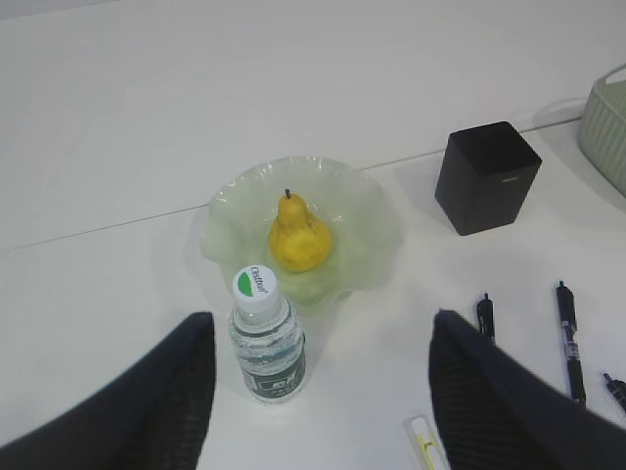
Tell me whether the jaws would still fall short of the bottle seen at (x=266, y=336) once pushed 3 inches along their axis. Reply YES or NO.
YES.
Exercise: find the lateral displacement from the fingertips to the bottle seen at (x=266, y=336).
Lining my fingers up with the bottle seen at (x=266, y=336) takes a sideways move of 3.9 centimetres to the left.
